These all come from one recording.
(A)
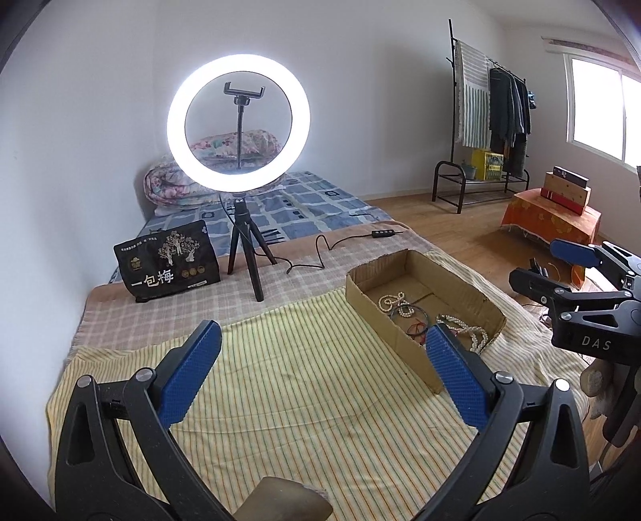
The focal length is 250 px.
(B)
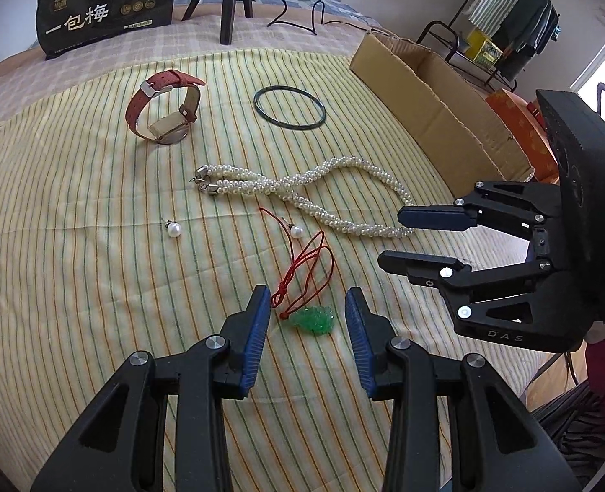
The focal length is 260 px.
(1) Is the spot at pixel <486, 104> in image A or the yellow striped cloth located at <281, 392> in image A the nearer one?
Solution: yellow striped cloth located at <281, 392> in image A
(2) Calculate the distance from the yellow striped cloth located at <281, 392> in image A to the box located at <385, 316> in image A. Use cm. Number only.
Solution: 18.3
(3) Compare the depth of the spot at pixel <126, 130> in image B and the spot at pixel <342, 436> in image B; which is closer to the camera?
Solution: spot at pixel <342, 436> in image B
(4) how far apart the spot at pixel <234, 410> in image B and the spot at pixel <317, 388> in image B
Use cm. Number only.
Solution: 4.9
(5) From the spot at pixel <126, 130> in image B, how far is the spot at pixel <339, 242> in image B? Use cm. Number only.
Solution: 19.0
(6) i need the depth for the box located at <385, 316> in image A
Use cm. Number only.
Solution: 34.0
